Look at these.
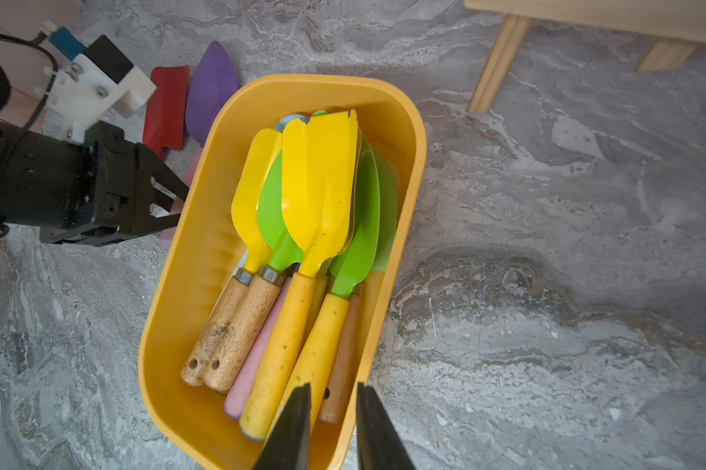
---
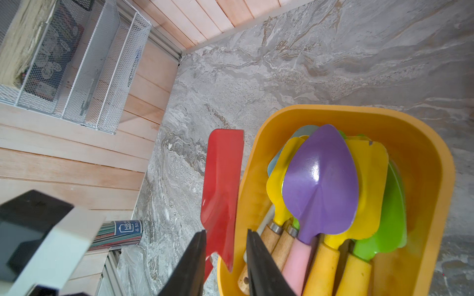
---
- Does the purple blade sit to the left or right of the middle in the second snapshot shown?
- right
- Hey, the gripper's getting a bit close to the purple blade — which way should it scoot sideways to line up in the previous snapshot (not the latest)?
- left
